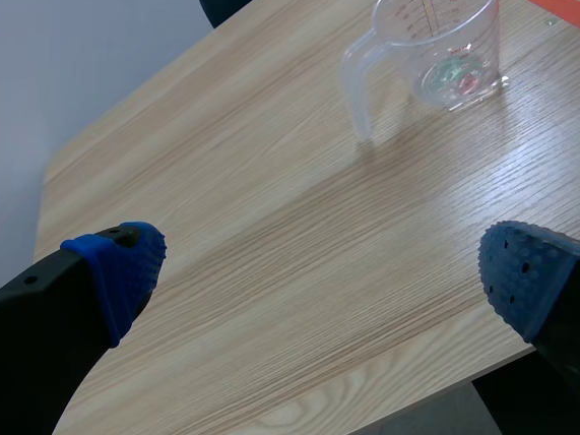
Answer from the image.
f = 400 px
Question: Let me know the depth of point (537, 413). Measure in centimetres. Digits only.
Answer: 39.1

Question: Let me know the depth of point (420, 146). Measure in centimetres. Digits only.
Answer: 33.9

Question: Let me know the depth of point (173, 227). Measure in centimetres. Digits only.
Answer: 44.1

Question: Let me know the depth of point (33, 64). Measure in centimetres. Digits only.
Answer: 65.8

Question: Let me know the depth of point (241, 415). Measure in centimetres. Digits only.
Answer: 29.9

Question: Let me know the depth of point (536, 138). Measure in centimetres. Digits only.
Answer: 29.4

